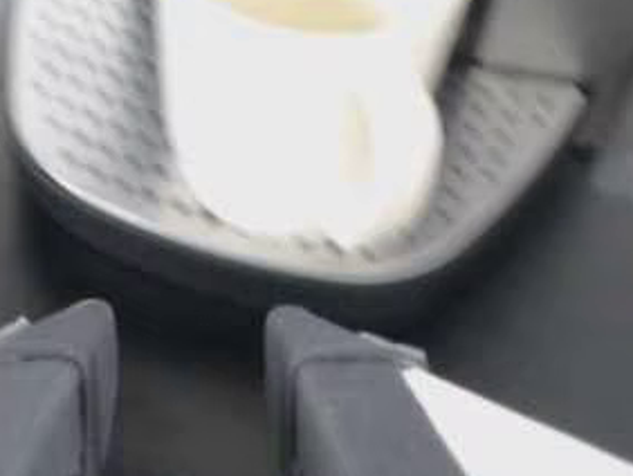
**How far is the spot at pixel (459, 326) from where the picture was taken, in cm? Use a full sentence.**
The depth of the spot at pixel (459, 326) is 43.7 centimeters.

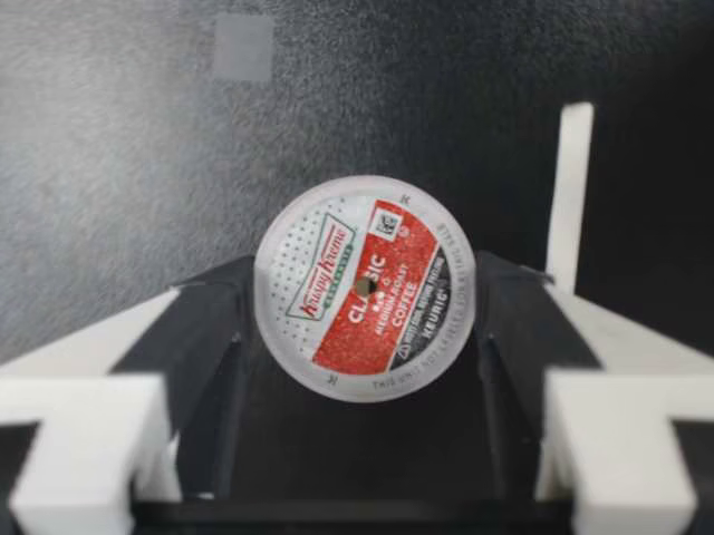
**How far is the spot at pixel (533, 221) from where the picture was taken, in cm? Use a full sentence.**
The depth of the spot at pixel (533, 221) is 21.8 centimeters.

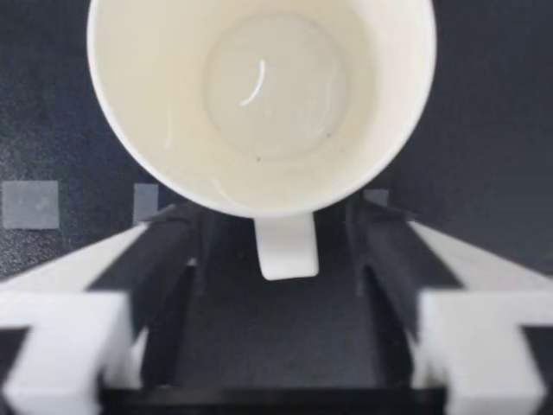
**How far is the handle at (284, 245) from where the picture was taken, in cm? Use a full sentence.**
The depth of the handle at (284, 245) is 14.4 centimeters.

